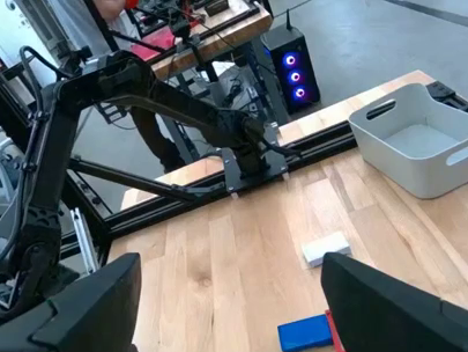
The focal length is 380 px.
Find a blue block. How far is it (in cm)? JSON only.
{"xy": [304, 334], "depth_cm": 45.1}
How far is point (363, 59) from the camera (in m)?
2.83
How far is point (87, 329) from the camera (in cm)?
6.7
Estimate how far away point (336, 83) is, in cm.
271.7
